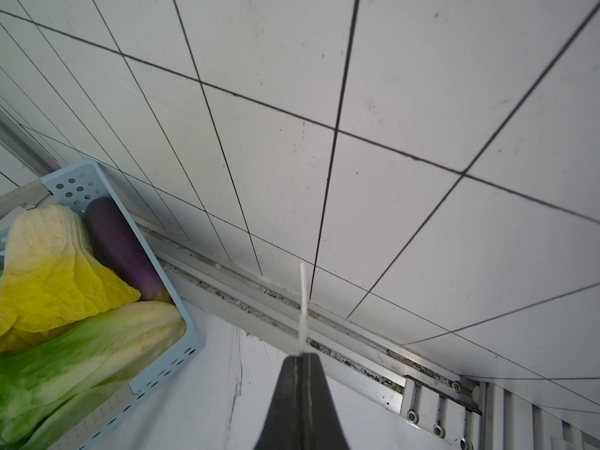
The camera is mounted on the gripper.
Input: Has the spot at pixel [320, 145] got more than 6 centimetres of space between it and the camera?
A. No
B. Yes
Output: B.
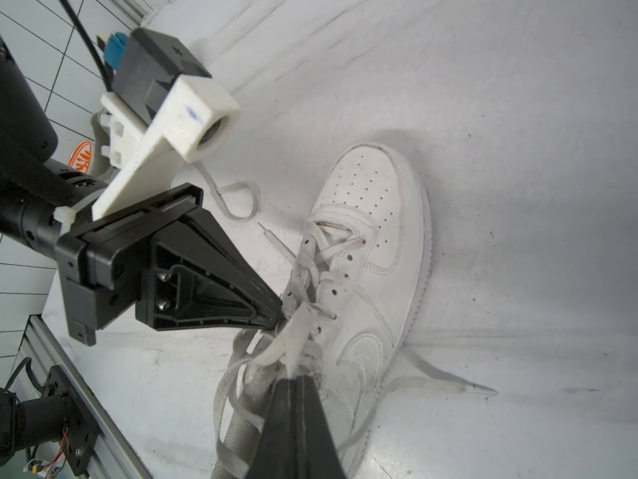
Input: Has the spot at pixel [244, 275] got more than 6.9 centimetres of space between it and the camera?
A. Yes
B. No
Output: A.
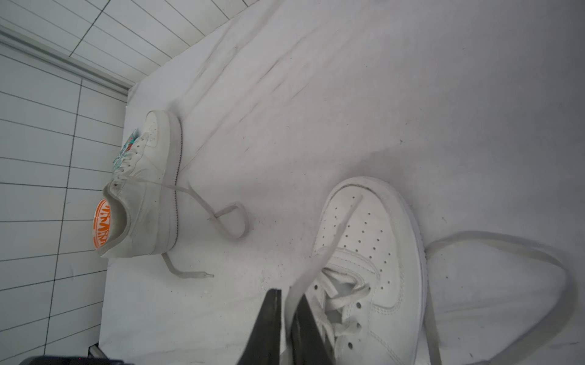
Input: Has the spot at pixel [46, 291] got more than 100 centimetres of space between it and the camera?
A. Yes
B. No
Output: B.
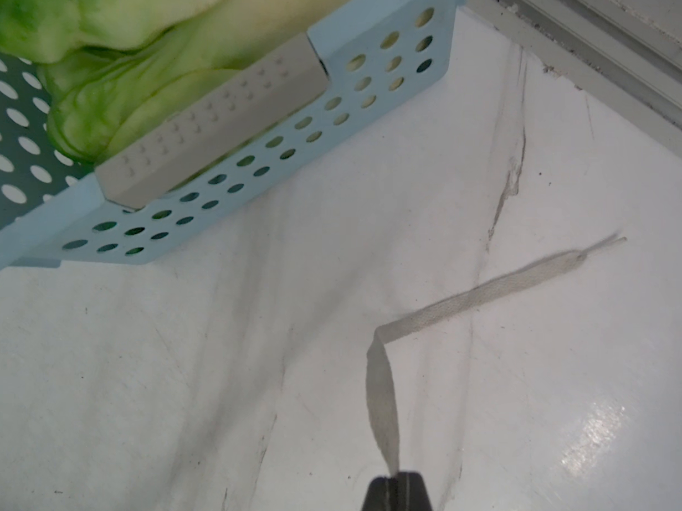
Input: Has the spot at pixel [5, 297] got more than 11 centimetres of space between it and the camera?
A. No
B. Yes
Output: B.
